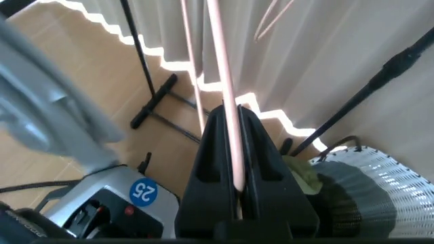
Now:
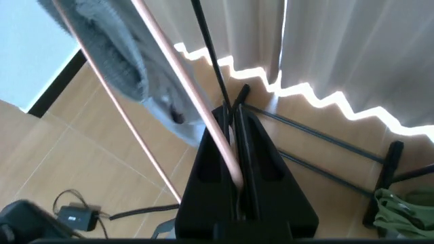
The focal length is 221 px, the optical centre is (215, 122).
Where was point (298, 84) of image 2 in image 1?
[218, 81]
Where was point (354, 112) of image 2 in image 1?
[261, 111]
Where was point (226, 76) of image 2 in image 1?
[155, 65]
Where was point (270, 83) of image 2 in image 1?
[196, 77]
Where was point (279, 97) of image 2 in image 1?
[201, 91]
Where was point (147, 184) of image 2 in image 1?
[51, 157]
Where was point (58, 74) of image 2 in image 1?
out of view
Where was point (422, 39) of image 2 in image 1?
[301, 51]
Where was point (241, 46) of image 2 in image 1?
[169, 35]
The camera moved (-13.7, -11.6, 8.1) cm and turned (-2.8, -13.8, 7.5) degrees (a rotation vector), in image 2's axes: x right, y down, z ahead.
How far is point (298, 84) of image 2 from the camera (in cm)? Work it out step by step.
In image 1: (218, 81)
Lens distortion: small
Corrected for the turn = (218, 81) rotated by (2.8, 13.8, -7.5) degrees = (266, 65)
Parallax in x = 266 - 298 = -32 px
Pixels from centre = 266 - 215 = 51 px
Depth = (focal length * move right - pixels from centre * move ahead) / parallax = (221 * (-13.7) - 51 * 8.1) / (-32) = (-3027.7 - 413.1) / (-32) = -3440.8 / (-32) = 107.5 cm
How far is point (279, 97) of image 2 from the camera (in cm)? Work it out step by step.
In image 1: (201, 91)
Lens distortion: small
Corrected for the turn = (201, 91) rotated by (2.8, 13.8, -7.5) degrees = (250, 78)
Parallax in x = 250 - 279 = -29 px
Pixels from centre = 250 - 215 = 35 px
Depth = (focal length * move right - pixels from centre * move ahead) / parallax = (221 * (-13.7) - 35 * 8.1) / (-29) = (-3027.7 - 283.5) / (-29) = -3311.2 / (-29) = 114.2 cm
